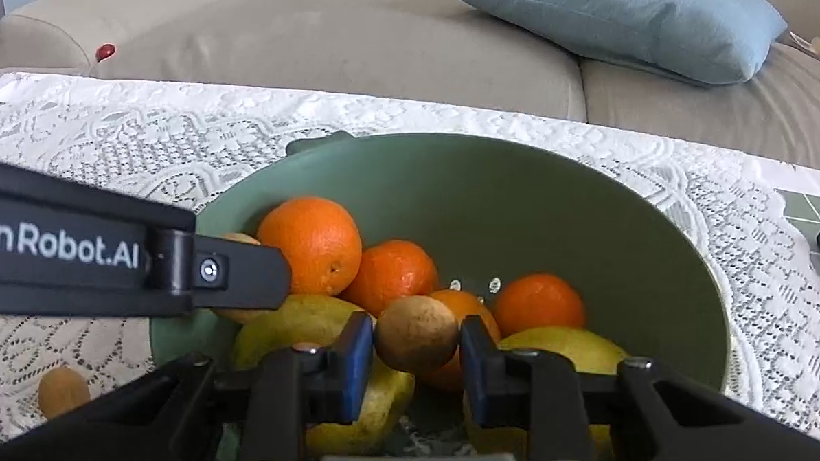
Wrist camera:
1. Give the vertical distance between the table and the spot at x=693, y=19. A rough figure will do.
Approx. 9 centimeters.
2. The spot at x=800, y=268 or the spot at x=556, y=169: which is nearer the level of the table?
The spot at x=800, y=268.
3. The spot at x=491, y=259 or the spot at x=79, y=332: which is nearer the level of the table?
The spot at x=79, y=332.
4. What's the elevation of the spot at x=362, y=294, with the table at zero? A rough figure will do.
Approx. 4 centimeters.
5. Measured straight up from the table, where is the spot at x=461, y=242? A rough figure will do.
Approx. 3 centimeters.
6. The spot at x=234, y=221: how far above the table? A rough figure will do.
Approx. 7 centimeters.
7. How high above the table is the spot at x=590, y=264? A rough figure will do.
Approx. 5 centimeters.
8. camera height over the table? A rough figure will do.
Approx. 20 centimeters.
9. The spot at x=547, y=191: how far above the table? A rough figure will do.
Approx. 7 centimeters.
